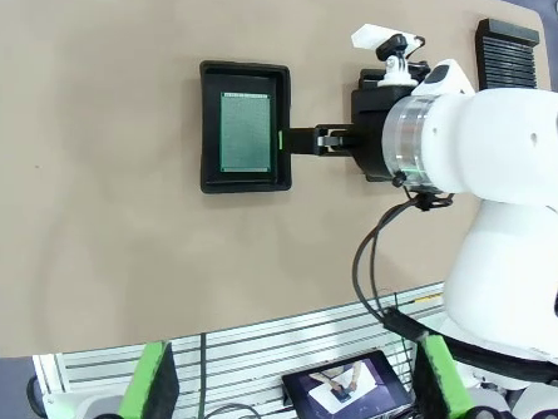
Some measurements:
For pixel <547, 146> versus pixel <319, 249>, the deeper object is pixel <319, 249>.
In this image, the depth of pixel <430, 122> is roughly 35 centimeters.
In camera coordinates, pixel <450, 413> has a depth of 10 centimeters.
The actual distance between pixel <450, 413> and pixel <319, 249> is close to 64 centimeters.
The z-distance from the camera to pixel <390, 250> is 79 centimeters.
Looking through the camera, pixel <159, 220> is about 64 centimeters away.
